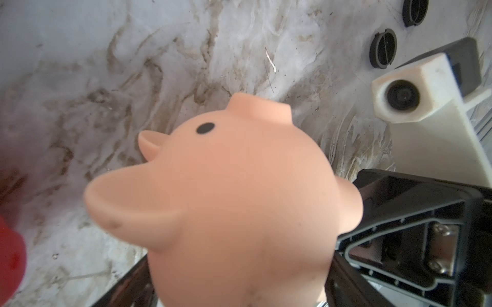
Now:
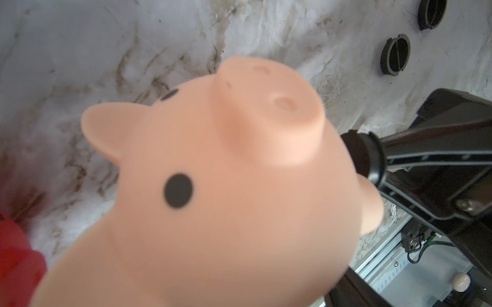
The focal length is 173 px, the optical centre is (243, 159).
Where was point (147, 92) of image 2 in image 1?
[139, 73]
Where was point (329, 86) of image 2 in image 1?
[321, 76]
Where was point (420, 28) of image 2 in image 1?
[405, 25]
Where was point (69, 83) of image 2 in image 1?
[57, 59]
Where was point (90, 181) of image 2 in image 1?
[77, 164]
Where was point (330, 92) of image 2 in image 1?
[322, 82]
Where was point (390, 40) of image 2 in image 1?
[377, 34]
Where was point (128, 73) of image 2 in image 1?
[120, 52]
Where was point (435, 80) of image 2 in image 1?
hidden
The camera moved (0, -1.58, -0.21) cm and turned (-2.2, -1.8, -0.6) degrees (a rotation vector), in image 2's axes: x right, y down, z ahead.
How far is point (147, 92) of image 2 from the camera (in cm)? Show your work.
Match in image 1: (139, 73)
Lens distortion: small, but non-square pixels can throw off triangulation
Estimated depth ≈ 11.3 cm
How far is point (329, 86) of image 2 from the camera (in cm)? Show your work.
Match in image 1: (321, 76)
Lens distortion: small, but non-square pixels can throw off triangulation
Estimated depth ≈ 16.5 cm
